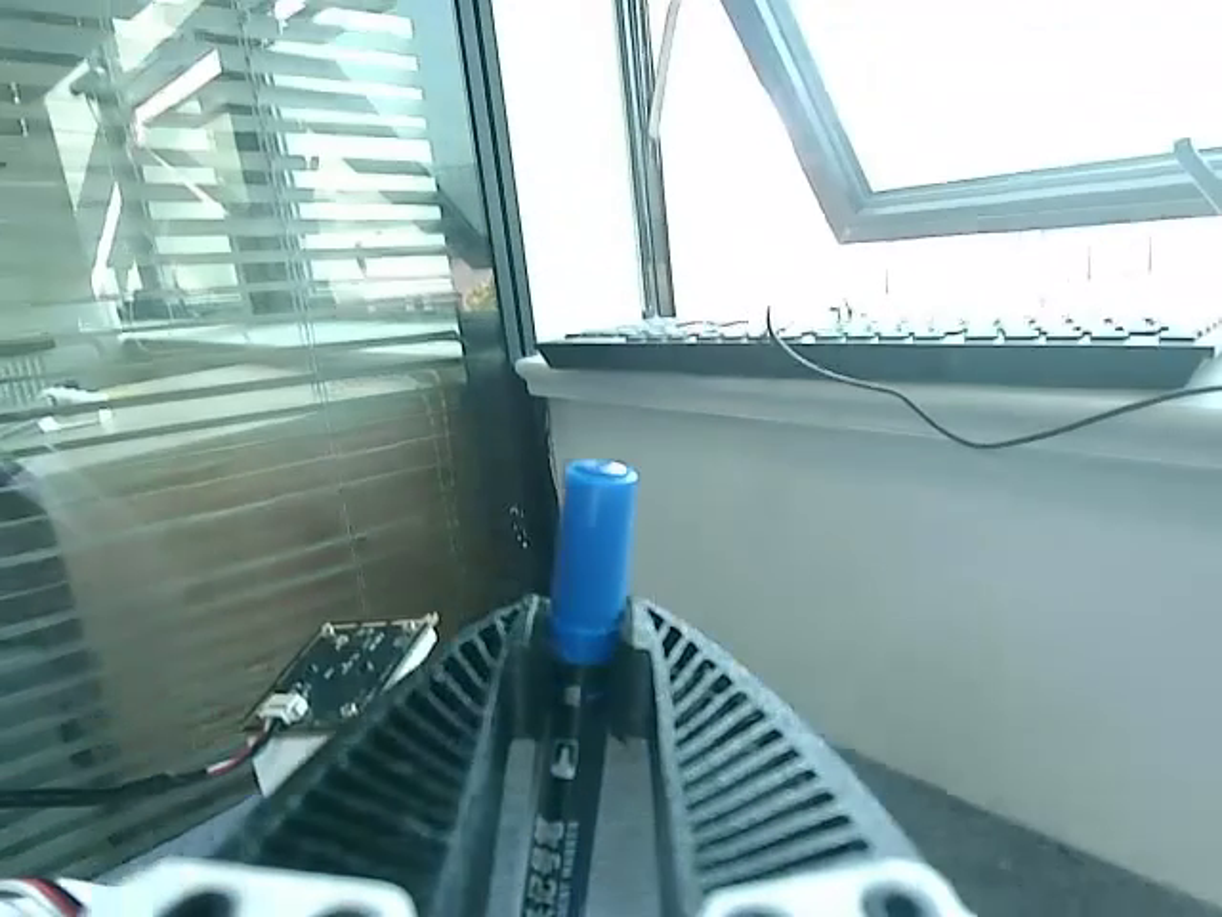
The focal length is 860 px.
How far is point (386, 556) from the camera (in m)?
0.764
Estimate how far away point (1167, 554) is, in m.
0.429
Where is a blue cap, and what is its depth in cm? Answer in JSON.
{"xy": [600, 488], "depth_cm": 12.1}
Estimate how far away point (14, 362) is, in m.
0.595
